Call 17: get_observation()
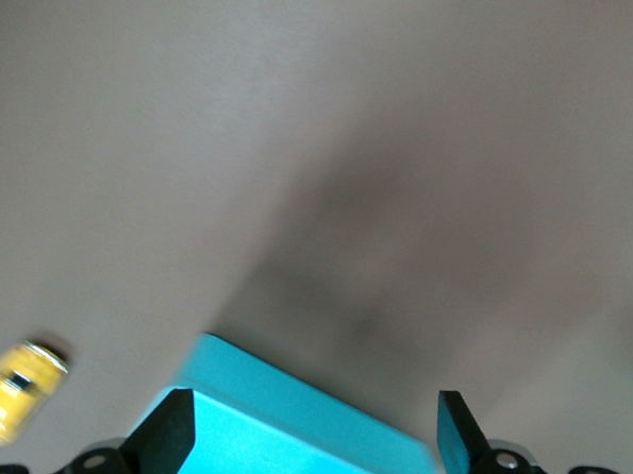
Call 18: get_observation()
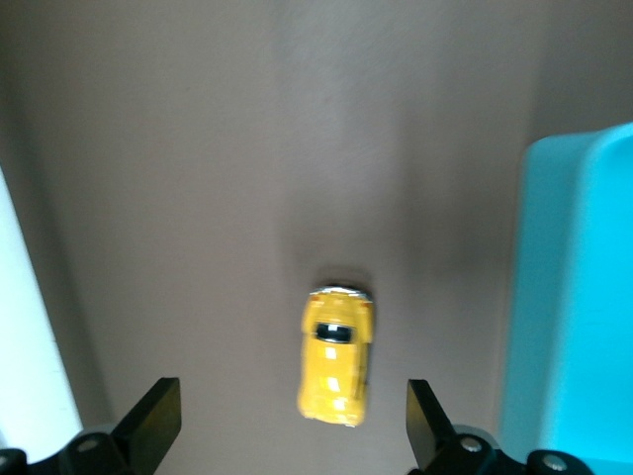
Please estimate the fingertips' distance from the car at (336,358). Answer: 0.090 m
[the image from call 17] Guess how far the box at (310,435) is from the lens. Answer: 0.353 m
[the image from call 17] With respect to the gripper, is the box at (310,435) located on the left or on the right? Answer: Left
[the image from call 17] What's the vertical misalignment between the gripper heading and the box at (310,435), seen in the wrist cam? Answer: Down 0.119 m
